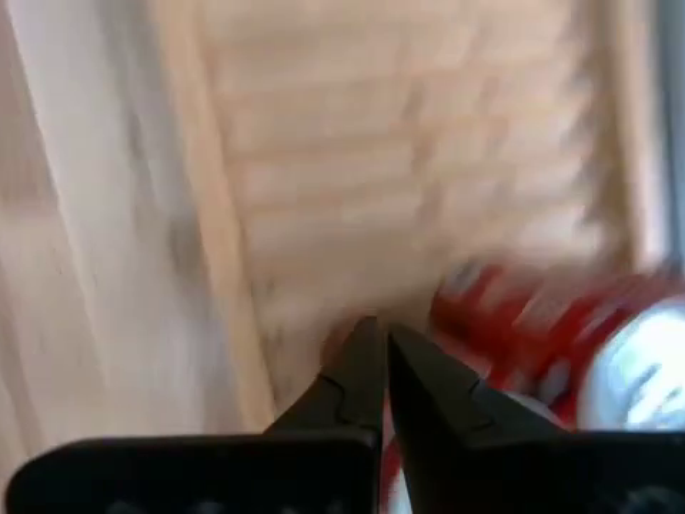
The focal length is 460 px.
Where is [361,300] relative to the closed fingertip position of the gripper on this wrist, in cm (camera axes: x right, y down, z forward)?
(-0.2, 0.5, 14.2)

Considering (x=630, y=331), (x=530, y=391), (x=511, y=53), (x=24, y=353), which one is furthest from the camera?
(x=511, y=53)

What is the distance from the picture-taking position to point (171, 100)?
207mm

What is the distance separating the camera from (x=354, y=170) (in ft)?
0.790

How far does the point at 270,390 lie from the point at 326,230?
0.086m

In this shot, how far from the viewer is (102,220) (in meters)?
0.223

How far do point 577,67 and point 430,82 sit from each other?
89mm

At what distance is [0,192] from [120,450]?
0.229 metres

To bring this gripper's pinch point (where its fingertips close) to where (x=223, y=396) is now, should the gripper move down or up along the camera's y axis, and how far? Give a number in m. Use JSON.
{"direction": "down", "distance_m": 0.055}

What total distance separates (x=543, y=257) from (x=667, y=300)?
0.111 meters

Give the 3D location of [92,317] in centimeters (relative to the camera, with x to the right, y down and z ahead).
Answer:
(-12.2, 3.0, 22.7)

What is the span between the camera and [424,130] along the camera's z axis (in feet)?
0.804

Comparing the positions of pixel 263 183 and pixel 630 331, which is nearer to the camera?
pixel 630 331

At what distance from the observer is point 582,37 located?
0.255 m

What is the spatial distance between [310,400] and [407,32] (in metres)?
0.221

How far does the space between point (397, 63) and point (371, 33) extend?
20mm

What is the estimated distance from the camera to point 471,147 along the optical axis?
0.824 ft

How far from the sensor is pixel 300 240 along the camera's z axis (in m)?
0.240

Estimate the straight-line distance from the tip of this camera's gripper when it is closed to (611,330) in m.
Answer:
0.086

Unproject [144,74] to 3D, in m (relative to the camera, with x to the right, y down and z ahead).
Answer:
(-0.093, -0.086, 0.218)

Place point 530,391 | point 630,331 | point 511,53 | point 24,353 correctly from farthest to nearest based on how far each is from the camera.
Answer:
point 511,53, point 24,353, point 530,391, point 630,331

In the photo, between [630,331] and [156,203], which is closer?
[630,331]

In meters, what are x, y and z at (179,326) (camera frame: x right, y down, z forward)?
(-0.083, 0.035, 0.236)

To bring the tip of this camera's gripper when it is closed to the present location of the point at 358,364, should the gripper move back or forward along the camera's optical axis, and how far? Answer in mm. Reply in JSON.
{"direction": "back", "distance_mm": 30}

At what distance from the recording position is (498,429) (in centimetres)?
5.9

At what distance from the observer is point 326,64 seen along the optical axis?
0.231 m
